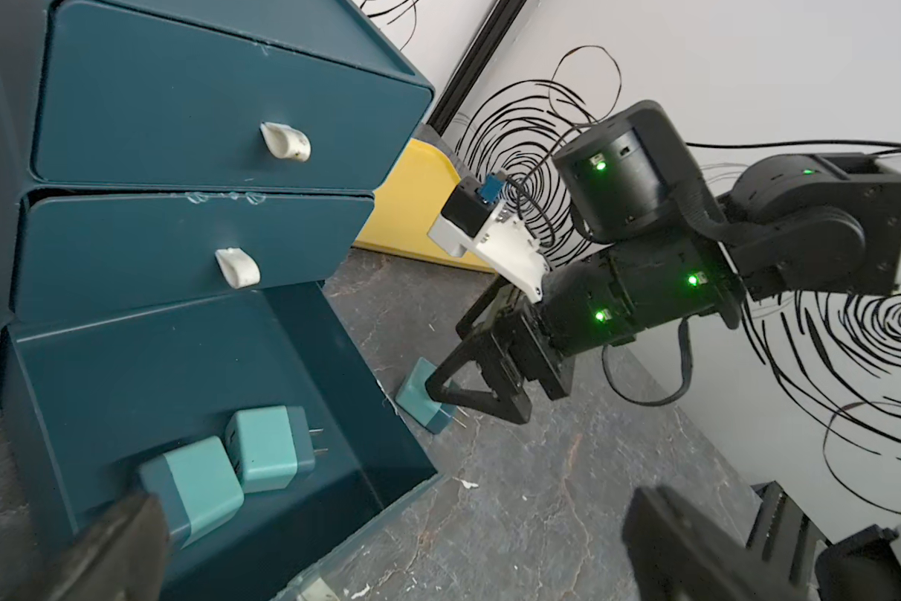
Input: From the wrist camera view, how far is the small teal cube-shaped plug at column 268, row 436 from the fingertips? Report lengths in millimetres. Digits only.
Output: 231
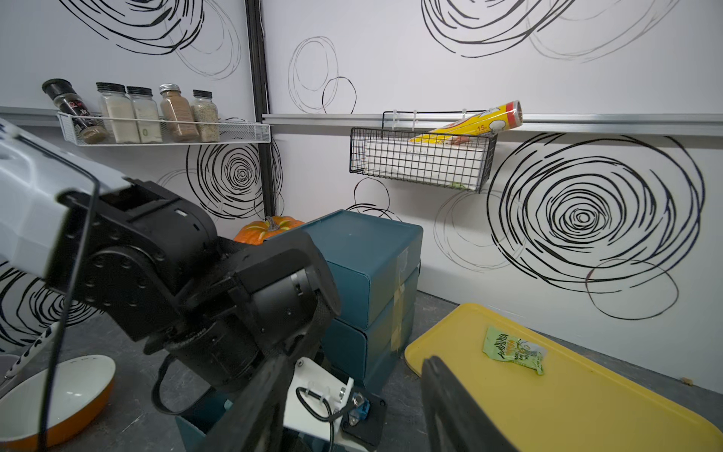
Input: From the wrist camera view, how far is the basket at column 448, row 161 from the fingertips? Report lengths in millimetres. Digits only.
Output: 407
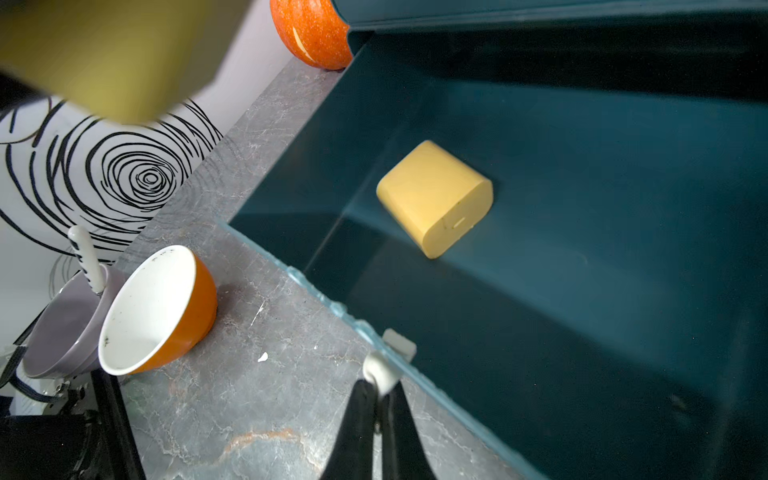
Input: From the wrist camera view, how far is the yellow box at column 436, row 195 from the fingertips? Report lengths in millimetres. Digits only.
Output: 79
